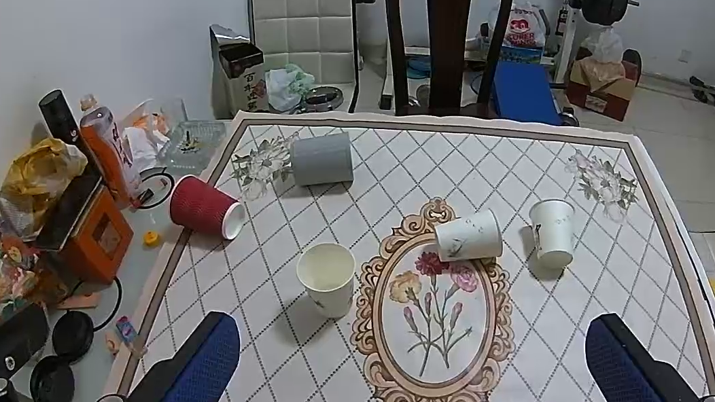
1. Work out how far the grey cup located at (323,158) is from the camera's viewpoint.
27.1 in.
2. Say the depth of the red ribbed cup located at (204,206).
23.7 in.
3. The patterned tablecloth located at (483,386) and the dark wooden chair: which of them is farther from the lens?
The dark wooden chair.
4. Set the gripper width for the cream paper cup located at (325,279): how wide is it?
2.8 in.
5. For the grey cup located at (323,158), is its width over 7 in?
No.
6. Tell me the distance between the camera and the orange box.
21.0 in.
